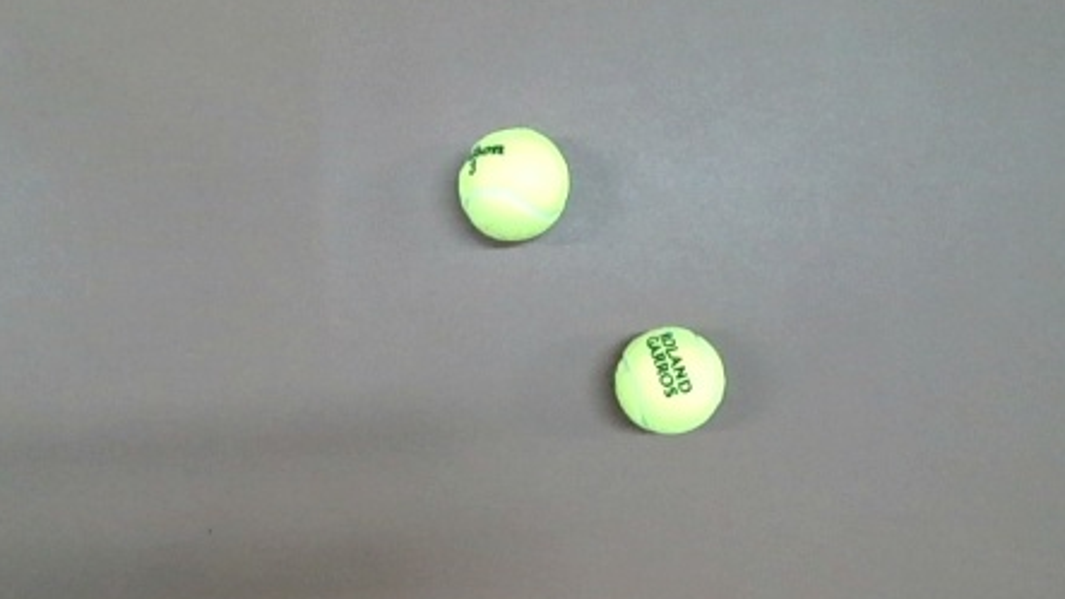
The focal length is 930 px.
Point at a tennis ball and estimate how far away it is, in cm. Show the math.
Location: (513, 179)
Edge pixels: (514, 128), (514, 241)
Size in the image = 241 - 128 = 113 px
Real size ~ 6.6 cm
Depth = focal length * real size / size in the image = 930 * 6.6 / 113 = 54.3 cm
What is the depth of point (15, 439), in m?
0.635
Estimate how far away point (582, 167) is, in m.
0.603
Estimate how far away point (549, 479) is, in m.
0.636
